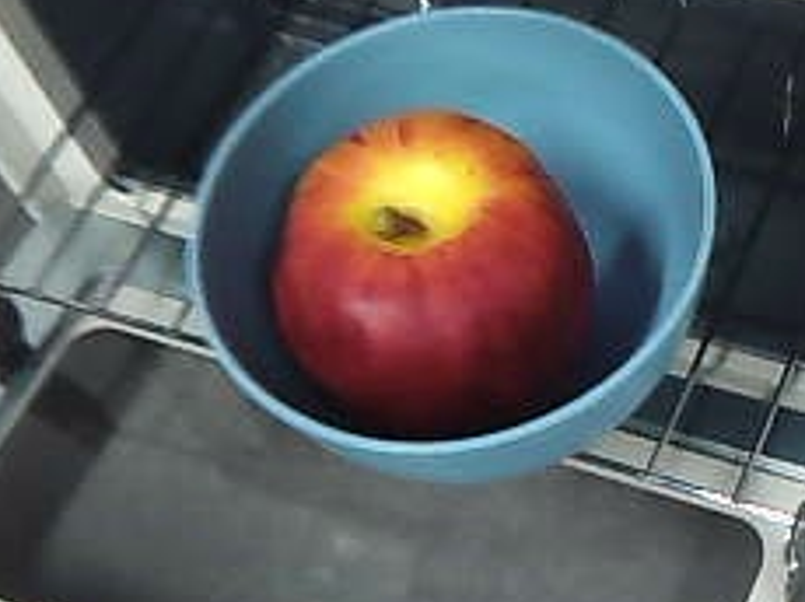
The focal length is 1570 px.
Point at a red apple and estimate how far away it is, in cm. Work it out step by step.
Pixel: (428, 271)
Edge pixels: (279, 321), (578, 231)
Size in the image = √((578 − 279)² + (321 − 231)²) = 312 px
True size ≈ 6.8 cm
Distance = focal length × true size / size in the image = 1570 × 6.8 / 312 = 34.2 cm
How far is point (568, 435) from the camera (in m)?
0.33
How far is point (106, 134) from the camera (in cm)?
45.8
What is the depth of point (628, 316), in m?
0.37
